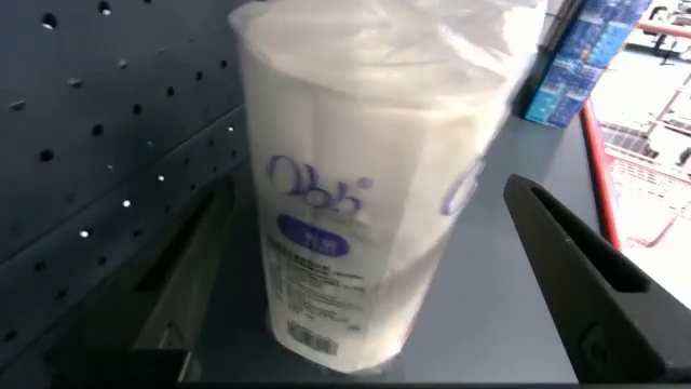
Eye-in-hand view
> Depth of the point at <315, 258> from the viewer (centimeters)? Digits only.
11.5
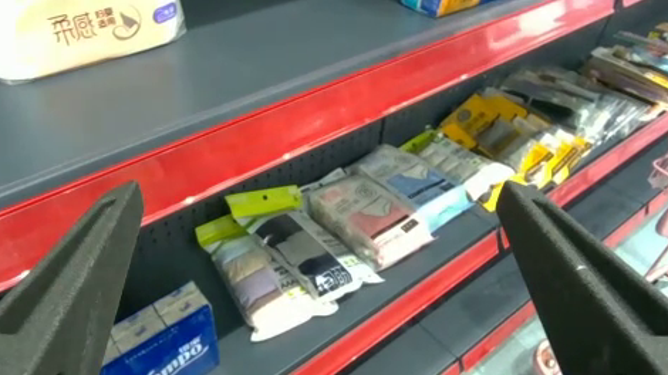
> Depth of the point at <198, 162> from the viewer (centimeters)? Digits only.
30.2
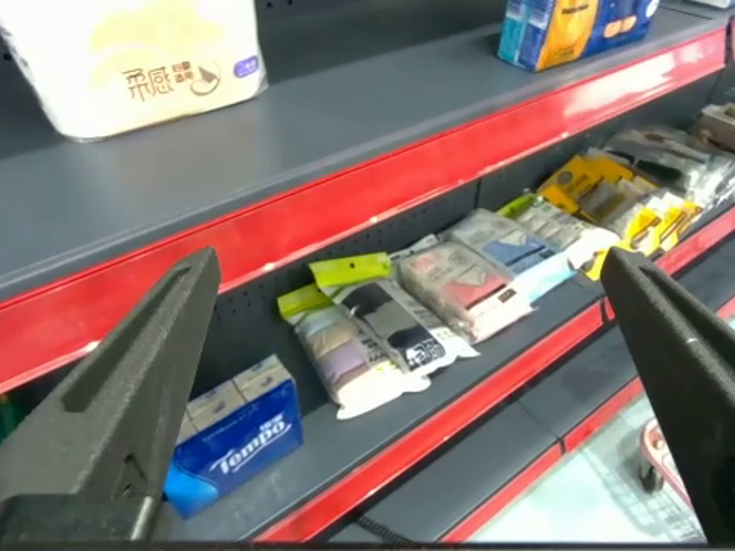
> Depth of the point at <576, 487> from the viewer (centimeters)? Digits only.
104.9
